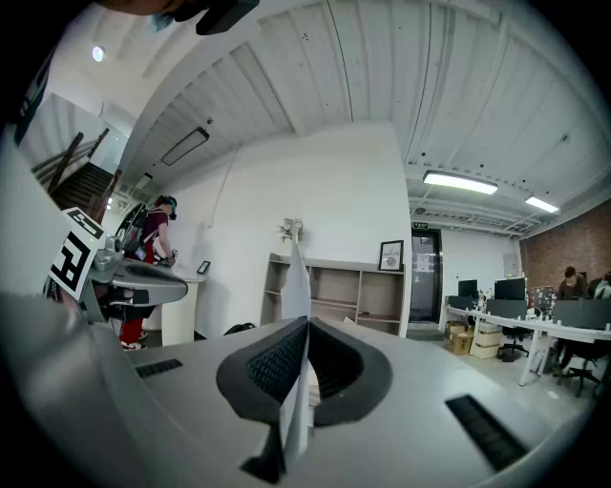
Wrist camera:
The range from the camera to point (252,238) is 1.3 m.
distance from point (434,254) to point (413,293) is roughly 1.2 m
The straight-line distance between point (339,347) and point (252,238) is 1.4 m.
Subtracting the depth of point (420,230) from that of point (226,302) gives -2.1 m.
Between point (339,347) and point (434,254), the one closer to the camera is point (339,347).
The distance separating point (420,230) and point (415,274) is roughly 1.2 m.
